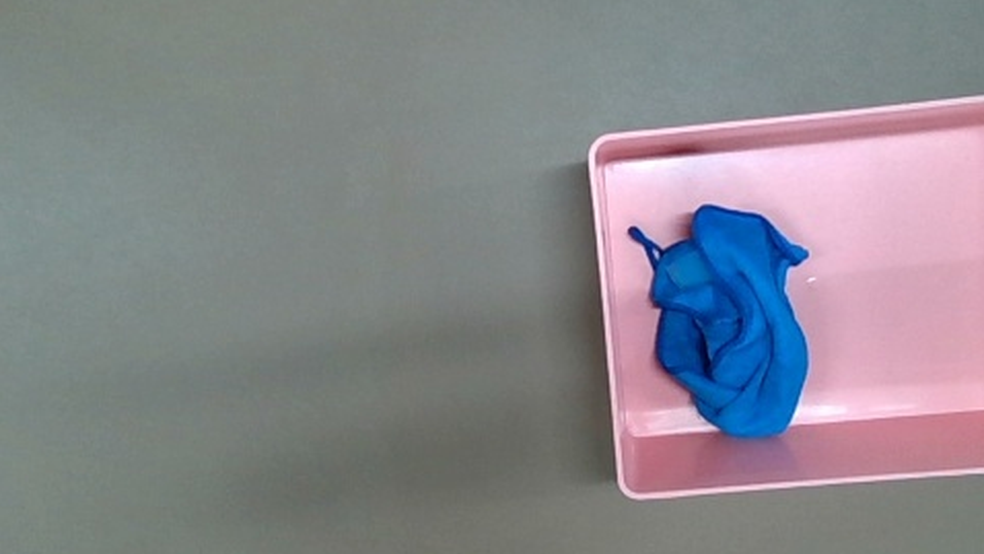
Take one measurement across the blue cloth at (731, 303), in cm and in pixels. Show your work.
Real span ≈ 17.3 cm
Edge pixels: (711, 207), (760, 434)
Apparent span = √((760 - 711)² + (434 - 207)²) = 232 px
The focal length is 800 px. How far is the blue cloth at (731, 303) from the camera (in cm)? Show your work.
Distance = focal length × real span / apparent span = 800 × 17.3 / 232 = 59.7 cm
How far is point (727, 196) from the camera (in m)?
0.597
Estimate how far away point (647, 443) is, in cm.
62.0
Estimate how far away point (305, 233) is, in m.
0.628
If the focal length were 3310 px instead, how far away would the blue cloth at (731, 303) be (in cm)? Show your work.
Distance = focal length × real span / apparent span = 3310 × 17.3 / 232 = 246.8 cm
